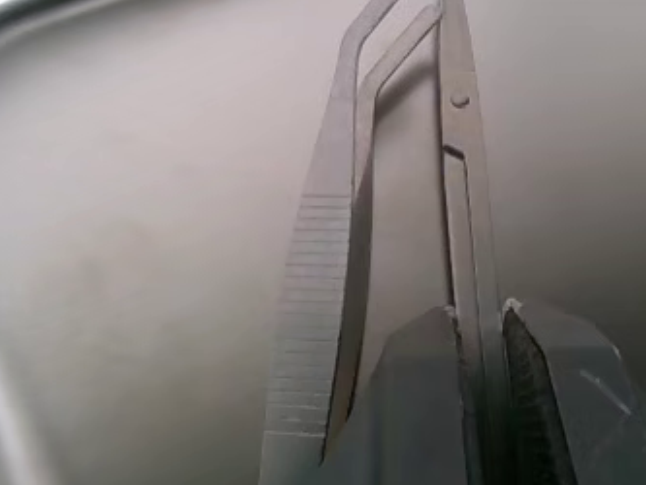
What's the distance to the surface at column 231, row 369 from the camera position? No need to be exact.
Approx. 10 cm.
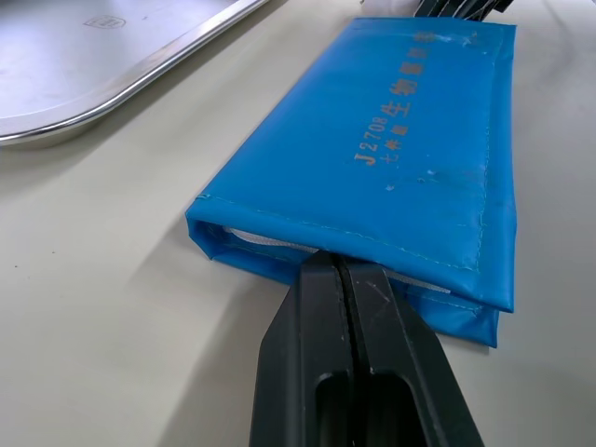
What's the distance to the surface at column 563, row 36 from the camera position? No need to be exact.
Approx. 28 cm.
